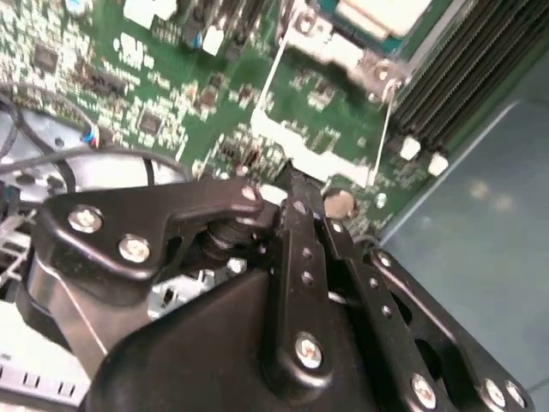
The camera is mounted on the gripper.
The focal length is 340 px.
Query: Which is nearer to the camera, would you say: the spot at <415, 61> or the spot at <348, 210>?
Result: the spot at <415, 61>
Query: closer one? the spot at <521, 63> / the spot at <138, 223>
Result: the spot at <138, 223>
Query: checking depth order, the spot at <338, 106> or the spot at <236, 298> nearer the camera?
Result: the spot at <236, 298>
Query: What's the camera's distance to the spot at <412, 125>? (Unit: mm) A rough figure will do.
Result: 186 millimeters
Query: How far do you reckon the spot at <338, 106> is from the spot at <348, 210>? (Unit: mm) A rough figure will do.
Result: 67 millimeters
